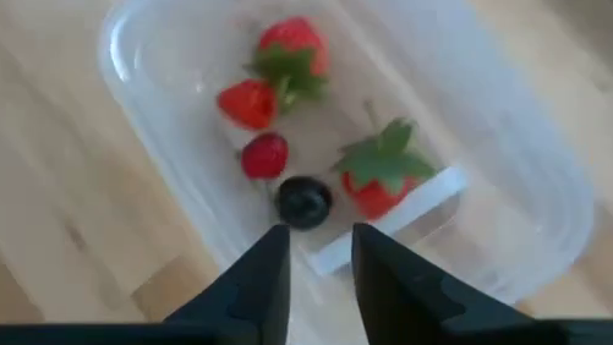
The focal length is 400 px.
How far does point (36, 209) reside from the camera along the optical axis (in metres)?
0.209

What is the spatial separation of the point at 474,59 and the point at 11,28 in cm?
25.2

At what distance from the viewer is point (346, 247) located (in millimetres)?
197

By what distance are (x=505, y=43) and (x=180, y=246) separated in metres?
0.192

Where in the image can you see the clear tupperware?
(144, 36)

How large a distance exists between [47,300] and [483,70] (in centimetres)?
25.6

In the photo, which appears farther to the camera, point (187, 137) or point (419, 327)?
point (187, 137)

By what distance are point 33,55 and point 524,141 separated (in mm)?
264

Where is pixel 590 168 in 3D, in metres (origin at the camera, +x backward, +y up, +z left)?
(-0.193, 0.002, -0.134)

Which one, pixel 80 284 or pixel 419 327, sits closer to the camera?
pixel 419 327

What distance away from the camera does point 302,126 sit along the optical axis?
0.666ft

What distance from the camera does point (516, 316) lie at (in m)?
0.062

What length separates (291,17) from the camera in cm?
20.6

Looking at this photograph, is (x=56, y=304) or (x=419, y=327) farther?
(x=56, y=304)

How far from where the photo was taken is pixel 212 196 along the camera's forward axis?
8.01 inches

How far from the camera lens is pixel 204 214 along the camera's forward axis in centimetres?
20.3

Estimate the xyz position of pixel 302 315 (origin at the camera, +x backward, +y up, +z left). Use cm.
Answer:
(-19.7, -7.1, 0.2)

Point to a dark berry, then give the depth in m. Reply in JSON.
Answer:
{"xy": [305, 201], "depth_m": 0.186}

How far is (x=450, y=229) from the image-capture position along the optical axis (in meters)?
0.195
